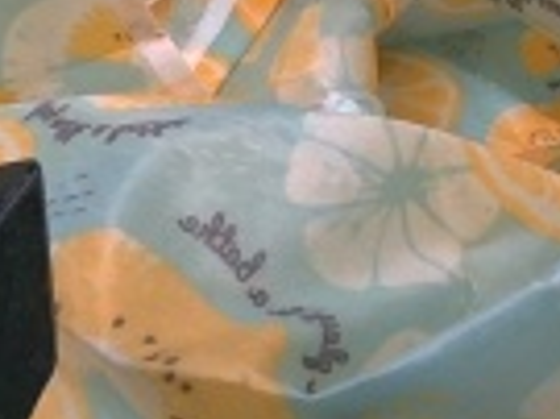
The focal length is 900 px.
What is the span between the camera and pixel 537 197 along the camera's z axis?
0.14 metres

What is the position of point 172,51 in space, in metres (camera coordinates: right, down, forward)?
(-0.026, -0.039, 0.220)

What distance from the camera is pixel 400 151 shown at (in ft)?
0.46

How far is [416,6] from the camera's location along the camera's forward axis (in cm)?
25.5

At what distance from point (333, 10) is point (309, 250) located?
0.12 meters

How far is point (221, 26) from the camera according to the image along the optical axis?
0.772 feet

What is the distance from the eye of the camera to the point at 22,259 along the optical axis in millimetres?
91

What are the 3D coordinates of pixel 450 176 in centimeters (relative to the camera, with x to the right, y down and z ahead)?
(2.7, -0.5, 14.2)

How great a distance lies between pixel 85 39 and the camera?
0.21m

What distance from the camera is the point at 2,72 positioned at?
0.690ft

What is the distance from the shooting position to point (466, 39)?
0.26 metres

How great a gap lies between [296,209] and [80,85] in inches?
3.92

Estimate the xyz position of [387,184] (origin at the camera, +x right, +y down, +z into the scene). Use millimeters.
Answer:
(17, -4, 140)

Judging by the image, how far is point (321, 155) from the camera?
0.456 feet
